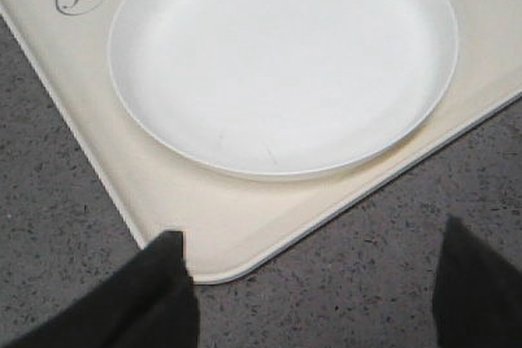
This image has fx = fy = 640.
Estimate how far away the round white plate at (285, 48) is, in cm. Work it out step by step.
Physical size ≈ 18.2 cm
Edges: (108, 48), (457, 48)
Apparent size = 457 - 108 = 349 px
Depth = focal length × physical size / apparent size = 640 × 18.2 / 349 = 33.4 cm
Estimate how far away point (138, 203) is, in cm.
29.9
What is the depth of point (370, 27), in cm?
35.9
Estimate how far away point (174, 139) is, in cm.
31.5
